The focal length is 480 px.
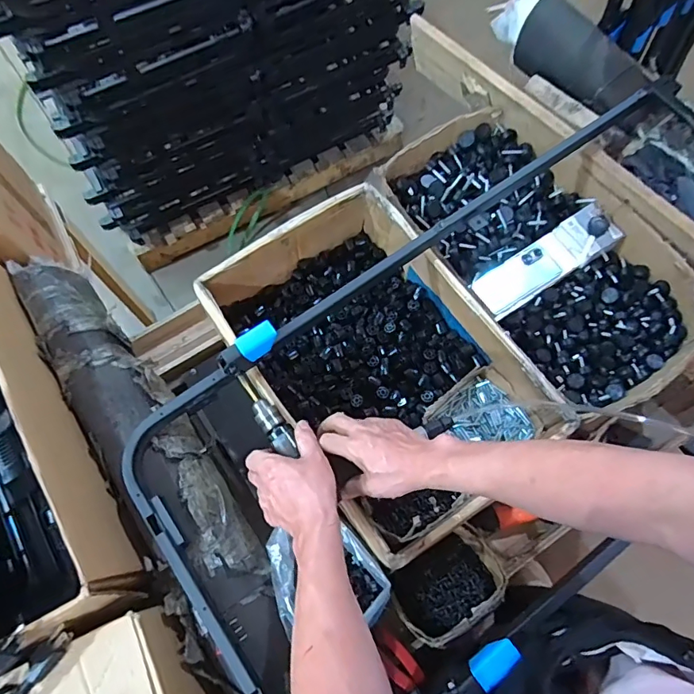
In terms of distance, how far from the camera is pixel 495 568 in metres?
0.713

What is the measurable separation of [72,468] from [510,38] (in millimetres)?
1150

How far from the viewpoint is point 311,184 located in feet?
6.026

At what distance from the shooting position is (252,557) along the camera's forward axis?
0.615m

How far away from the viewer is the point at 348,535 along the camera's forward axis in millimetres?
623

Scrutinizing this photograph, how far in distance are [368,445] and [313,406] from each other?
0.243 m

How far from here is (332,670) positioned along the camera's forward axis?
391mm

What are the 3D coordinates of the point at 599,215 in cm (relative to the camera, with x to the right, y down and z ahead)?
(45.5, -23.1, 86.4)

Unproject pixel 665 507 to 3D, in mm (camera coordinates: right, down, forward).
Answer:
(258, 131, 370)

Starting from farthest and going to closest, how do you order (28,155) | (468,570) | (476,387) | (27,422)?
1. (28,155)
2. (476,387)
3. (468,570)
4. (27,422)

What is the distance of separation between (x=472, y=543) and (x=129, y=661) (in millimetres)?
505

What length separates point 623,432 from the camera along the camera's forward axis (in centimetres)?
85.4

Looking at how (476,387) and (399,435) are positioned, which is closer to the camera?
(399,435)

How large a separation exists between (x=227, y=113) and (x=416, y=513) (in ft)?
4.255

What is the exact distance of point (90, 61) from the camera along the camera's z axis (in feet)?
3.731

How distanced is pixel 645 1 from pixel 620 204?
440 millimetres

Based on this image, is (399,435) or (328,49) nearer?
(399,435)

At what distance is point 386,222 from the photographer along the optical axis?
2.777 ft

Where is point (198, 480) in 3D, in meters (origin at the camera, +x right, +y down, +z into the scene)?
(-0.199, 0.182, 0.631)

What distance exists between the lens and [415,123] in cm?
210.0

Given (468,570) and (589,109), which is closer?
(468,570)

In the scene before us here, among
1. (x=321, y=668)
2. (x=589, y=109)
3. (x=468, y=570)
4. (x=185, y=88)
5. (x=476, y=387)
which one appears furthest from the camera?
(x=185, y=88)

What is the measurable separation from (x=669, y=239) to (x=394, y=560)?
70.4cm
